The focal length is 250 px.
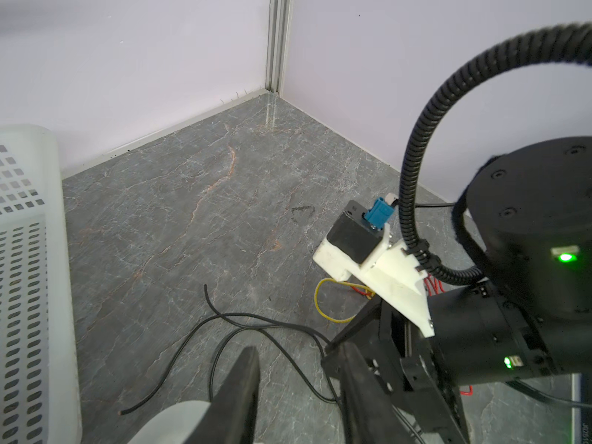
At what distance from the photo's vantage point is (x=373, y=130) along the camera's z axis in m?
0.574

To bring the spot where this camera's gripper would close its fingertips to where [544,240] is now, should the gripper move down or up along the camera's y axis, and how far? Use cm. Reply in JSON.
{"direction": "up", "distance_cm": 4.3}

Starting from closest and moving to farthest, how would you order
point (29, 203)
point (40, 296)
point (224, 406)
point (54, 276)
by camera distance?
point (224, 406)
point (54, 276)
point (40, 296)
point (29, 203)

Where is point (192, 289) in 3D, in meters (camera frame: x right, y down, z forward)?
(-0.130, 0.079, 0.312)

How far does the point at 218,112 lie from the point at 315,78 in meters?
0.243

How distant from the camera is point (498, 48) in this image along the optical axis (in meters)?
0.082

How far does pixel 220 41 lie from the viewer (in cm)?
50.1

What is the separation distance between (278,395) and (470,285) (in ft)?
0.690

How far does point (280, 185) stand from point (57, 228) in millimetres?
296

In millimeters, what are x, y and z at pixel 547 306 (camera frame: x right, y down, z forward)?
(118, 37, 118)

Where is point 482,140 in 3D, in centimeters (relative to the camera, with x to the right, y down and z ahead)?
(34.2, -13.9, 45.6)

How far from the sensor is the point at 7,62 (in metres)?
0.301

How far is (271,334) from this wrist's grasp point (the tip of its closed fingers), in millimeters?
217

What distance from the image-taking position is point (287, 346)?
293 millimetres

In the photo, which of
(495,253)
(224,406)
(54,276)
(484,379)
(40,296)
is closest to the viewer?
(224,406)

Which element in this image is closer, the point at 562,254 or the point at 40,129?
the point at 562,254

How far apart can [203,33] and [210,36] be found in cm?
1.8

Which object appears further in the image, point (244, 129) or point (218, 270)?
point (244, 129)

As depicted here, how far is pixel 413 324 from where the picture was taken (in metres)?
0.169

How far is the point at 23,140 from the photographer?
0.928ft

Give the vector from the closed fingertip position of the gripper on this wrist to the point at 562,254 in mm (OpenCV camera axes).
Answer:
(104, -38, 2)

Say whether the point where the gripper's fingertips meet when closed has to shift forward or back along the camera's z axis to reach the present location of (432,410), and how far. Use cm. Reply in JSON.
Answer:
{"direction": "forward", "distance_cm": 5.5}

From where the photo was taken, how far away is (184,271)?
32.4cm

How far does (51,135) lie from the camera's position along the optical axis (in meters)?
0.281

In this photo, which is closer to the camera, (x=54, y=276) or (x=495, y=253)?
(x=495, y=253)

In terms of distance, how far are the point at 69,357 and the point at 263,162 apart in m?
0.368

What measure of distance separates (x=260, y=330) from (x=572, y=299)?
10.32 inches
